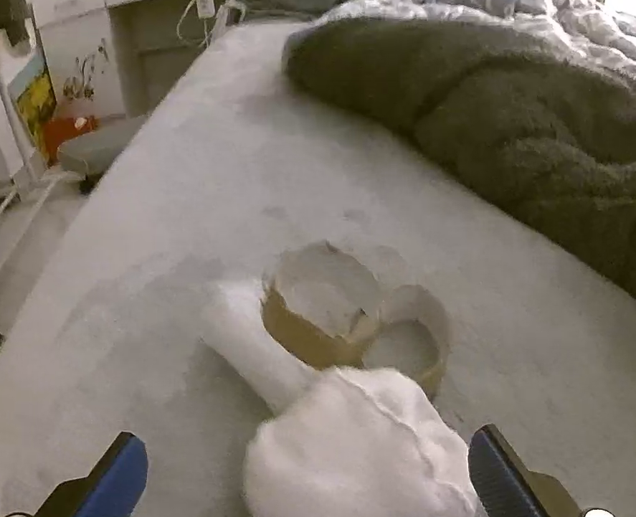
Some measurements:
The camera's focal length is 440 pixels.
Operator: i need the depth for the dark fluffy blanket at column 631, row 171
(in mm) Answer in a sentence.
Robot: I'd say 217 mm.
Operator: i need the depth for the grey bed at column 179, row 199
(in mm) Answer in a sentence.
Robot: I'd say 304 mm.
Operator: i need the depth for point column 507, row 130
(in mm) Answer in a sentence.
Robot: I'd say 271 mm.
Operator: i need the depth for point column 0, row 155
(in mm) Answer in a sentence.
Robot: I'd say 1117 mm.
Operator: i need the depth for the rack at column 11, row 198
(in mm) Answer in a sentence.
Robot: I'd say 1177 mm.
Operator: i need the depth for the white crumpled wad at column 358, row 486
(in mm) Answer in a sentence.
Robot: I'd say 110 mm.
